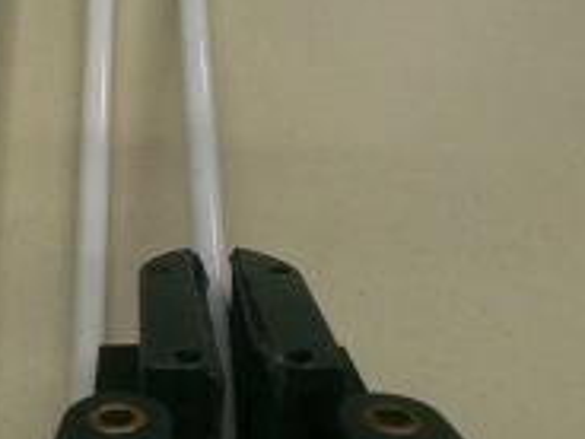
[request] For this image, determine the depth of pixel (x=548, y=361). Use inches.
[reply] about 6.1 in
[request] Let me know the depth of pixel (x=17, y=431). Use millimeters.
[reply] about 112 mm
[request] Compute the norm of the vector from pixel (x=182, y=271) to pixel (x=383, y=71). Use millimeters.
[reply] about 117 mm
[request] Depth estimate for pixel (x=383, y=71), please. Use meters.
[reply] about 0.197 m
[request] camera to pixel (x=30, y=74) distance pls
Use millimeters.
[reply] about 160 mm
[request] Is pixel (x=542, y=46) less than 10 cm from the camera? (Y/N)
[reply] N
